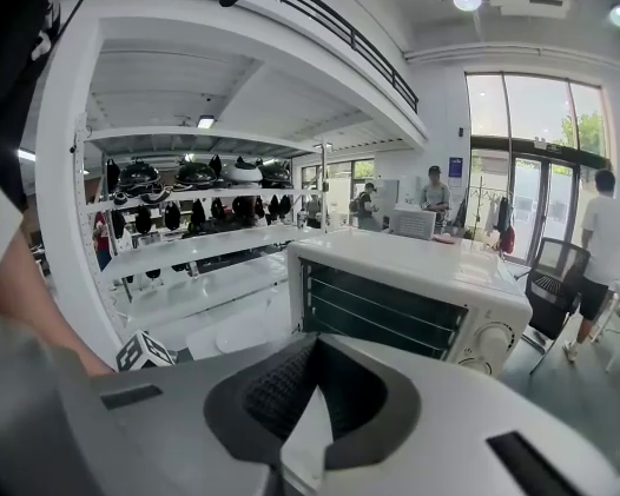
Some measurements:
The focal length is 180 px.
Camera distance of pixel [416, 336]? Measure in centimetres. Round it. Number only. 26
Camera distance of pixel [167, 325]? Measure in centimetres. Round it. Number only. 133
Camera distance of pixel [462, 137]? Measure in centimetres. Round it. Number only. 284
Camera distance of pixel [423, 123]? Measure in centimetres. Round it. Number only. 338
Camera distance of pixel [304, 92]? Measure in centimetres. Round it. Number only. 218
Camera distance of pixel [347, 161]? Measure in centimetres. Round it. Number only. 544
